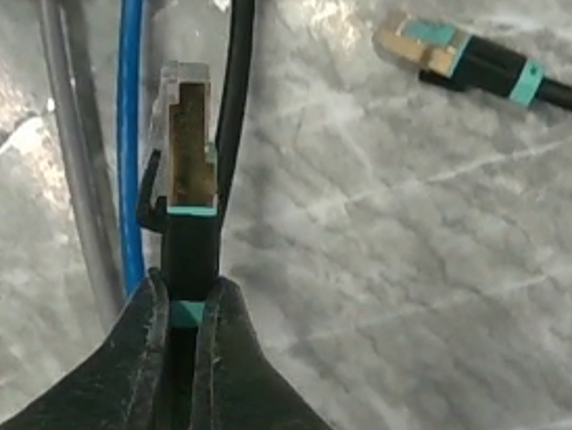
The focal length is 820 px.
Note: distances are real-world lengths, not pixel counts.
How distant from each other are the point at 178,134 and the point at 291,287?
11.2 cm

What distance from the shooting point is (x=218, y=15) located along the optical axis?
0.23 m

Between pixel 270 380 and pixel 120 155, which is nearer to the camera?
pixel 270 380

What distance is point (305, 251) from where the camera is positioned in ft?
0.77

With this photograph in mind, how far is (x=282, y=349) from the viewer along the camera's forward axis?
23.7 cm

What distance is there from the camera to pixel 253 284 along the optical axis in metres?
0.24

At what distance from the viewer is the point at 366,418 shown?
9.28 inches

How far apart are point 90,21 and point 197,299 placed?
0.445 feet

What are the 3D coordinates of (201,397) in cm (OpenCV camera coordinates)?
(-0.9, 2.0, 9.0)

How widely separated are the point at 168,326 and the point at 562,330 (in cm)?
14.7

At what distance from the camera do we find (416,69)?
228 millimetres

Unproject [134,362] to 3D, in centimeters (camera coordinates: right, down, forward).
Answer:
(-1.8, 1.8, 9.9)

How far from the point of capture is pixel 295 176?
0.23 metres

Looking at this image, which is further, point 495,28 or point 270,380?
point 495,28

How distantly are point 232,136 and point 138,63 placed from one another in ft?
0.11

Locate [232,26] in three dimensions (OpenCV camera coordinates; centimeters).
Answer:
(-1.5, -5.1, 22.0)

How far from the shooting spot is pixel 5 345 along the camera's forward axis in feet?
0.80

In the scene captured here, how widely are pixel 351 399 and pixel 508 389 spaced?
4.3 centimetres

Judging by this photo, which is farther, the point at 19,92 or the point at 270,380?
the point at 19,92

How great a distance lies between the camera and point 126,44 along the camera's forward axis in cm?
22.2

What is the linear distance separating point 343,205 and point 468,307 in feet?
0.14
